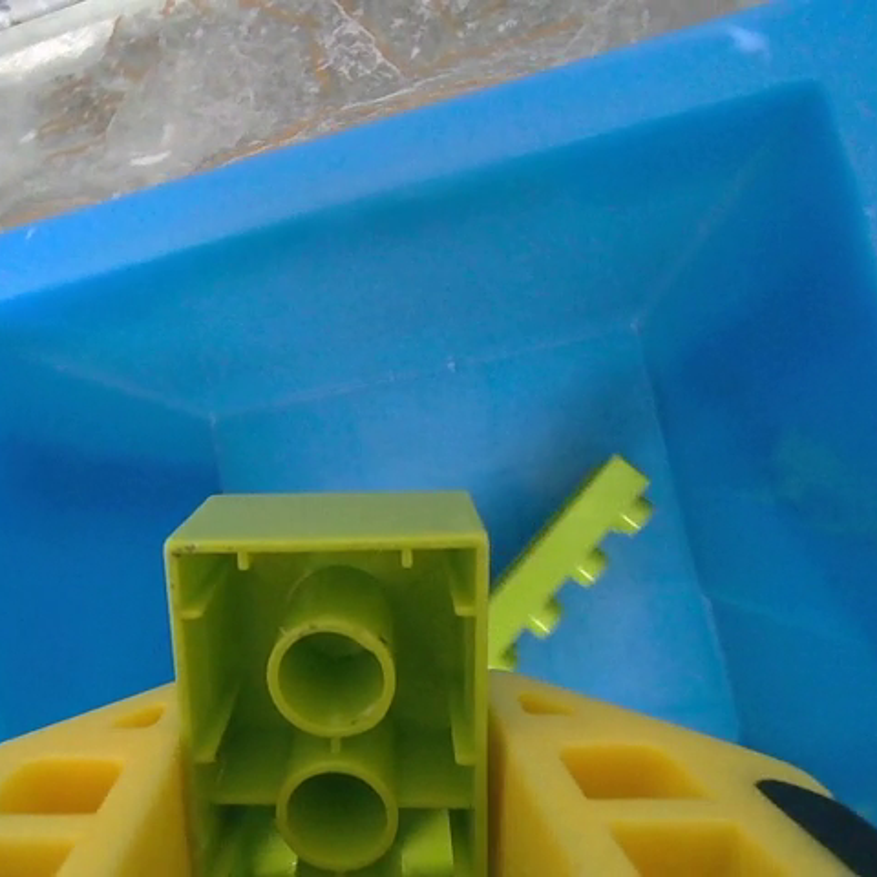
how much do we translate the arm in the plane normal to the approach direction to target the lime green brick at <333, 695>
Left: 0.1 cm, up: 1.3 cm
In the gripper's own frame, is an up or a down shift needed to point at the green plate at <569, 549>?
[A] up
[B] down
[B] down
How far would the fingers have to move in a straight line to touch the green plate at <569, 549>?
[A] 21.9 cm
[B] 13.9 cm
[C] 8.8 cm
[C] 8.8 cm
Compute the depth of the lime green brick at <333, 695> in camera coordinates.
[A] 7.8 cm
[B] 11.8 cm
[A] 7.8 cm
